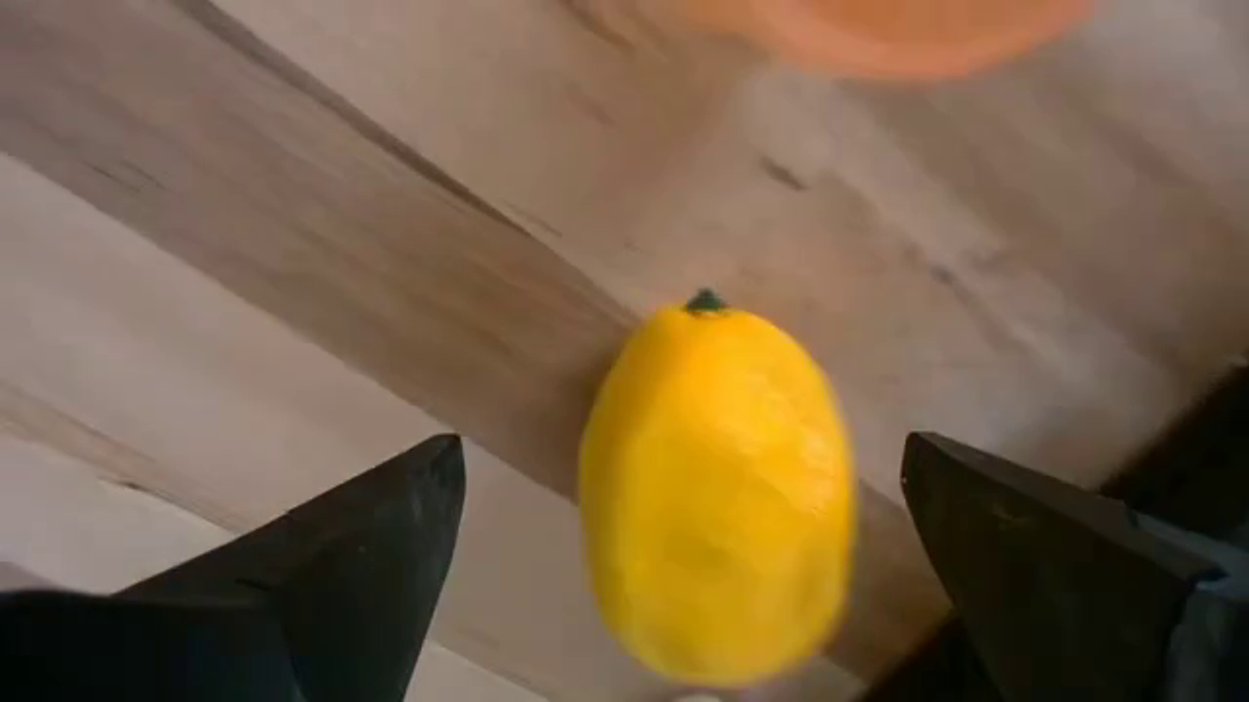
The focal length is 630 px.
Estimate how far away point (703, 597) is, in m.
0.102
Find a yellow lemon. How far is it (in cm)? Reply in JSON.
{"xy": [721, 496], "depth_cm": 9.7}
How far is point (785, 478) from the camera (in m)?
0.098
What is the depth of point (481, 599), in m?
0.154
